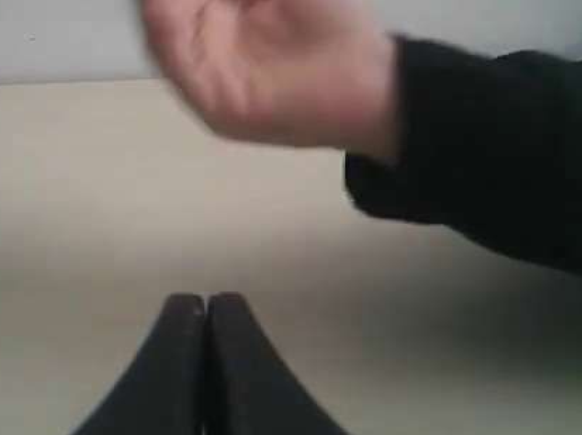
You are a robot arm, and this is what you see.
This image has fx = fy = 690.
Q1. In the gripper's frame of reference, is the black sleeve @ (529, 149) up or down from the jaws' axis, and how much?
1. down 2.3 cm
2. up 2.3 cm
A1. 1

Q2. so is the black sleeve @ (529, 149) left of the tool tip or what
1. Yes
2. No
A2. 2

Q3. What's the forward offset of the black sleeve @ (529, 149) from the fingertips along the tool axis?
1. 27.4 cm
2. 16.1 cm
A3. 2

